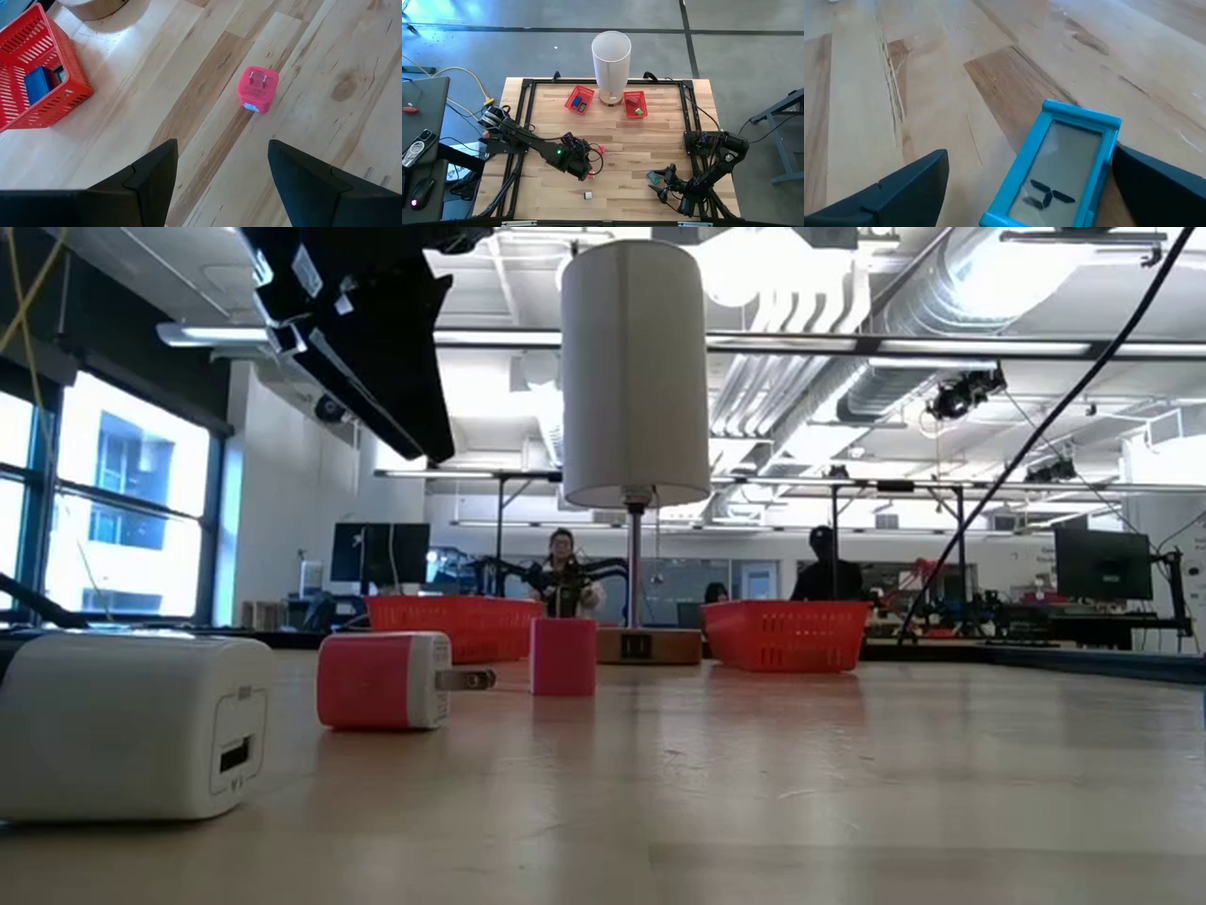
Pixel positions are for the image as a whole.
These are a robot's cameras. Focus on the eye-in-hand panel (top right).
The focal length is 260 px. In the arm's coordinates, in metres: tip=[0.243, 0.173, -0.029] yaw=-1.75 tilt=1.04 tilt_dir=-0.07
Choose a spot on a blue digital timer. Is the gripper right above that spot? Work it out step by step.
Blue digital timer: at (1059, 179)
Where the gripper would land: (1037, 157)
Gap right in the image ≈ 0.009 m
Gap up in the image ≈ -0.015 m
Image right, in the arm's axes = (cos(yaw), sin(yaw)) = (cos(-1.75), sin(-1.75)) = (-0.178, -0.984)
Image up, in the arm's axes = (-sin(yaw), cos(yaw)) = (0.984, -0.178)
Move = gap right * image right + gap up * image up = 0.009 * (-0.178, -0.984) + (-0.015) * (0.984, -0.178) = (-0.016, -0.006) m
New position = tip + move = (0.243, 0.173) + (-0.016, -0.006) = (0.227, 0.167) m
Distance to move = sqrt((-0.016)^2 + (-0.006)^2) = 0.017 m
Lined up (within 0.02 m)? 0.017 < 0.02, so yes
